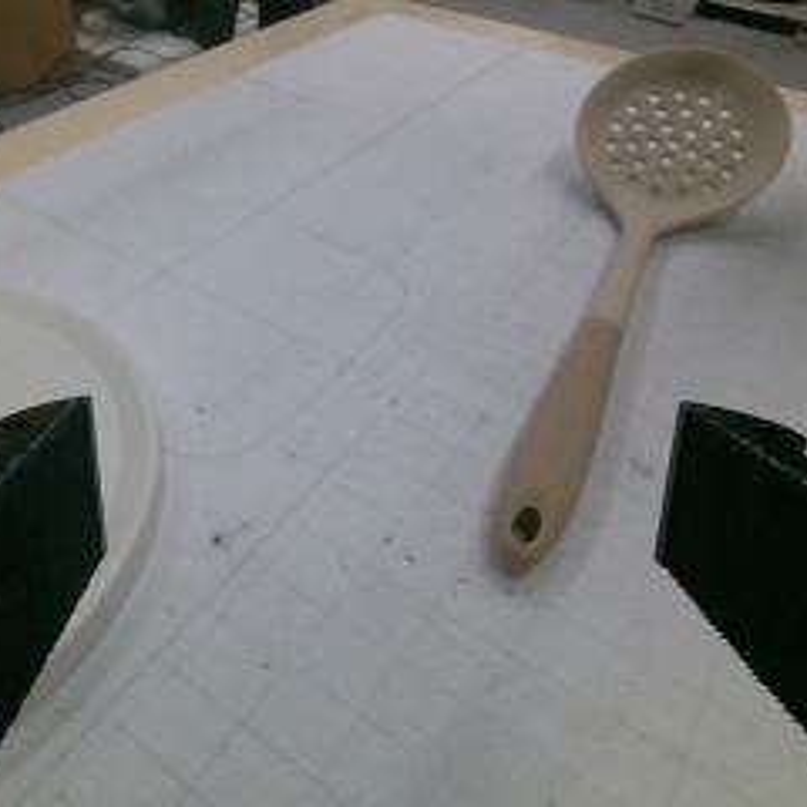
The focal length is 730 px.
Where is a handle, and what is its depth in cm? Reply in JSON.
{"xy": [549, 462], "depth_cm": 23.3}
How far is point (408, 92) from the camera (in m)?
0.489
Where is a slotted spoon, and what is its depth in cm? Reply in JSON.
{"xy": [684, 119], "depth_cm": 38.0}
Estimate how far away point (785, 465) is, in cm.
7.6
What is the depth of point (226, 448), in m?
0.255
